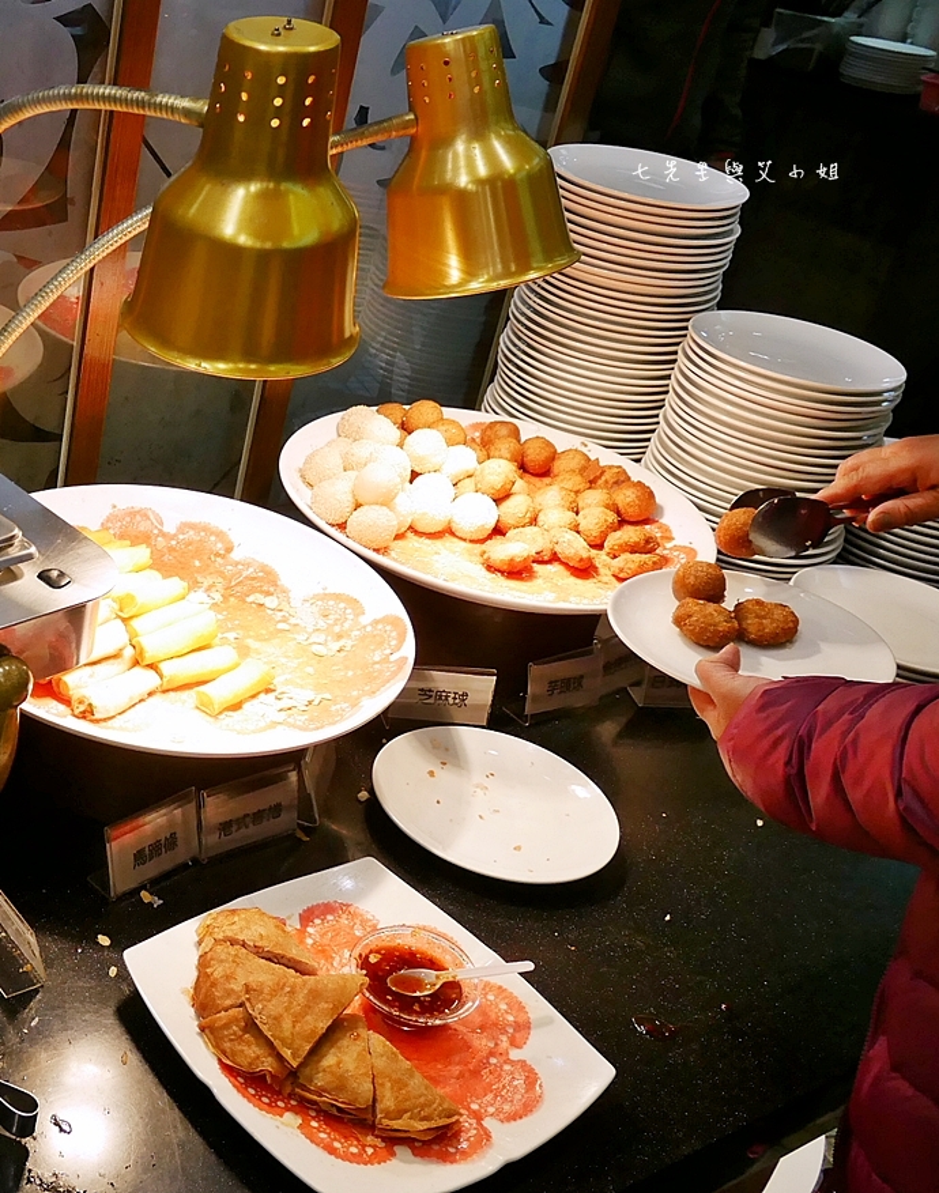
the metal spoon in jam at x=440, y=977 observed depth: 116cm.
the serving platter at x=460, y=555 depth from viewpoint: 151cm.
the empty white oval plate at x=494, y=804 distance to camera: 133cm.
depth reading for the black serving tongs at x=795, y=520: 146cm.
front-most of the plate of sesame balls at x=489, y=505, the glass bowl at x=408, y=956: The glass bowl.
